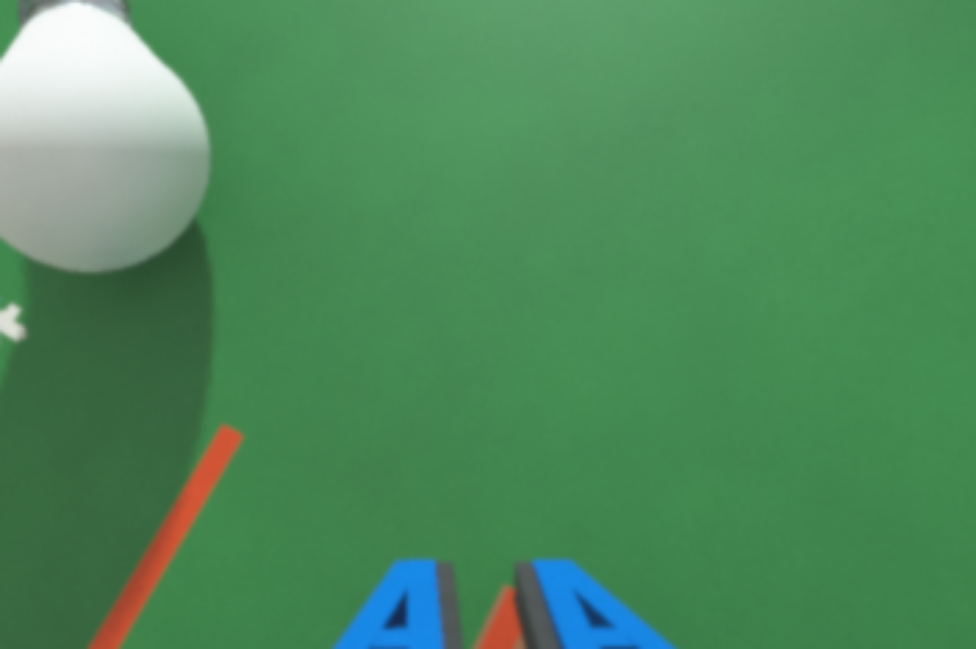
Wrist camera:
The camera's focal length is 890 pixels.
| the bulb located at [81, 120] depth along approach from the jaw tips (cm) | 1.7 |
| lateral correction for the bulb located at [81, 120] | left |
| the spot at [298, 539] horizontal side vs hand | left |
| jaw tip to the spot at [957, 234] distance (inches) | 3.1 |
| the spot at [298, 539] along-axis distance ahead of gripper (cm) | 1.6 |
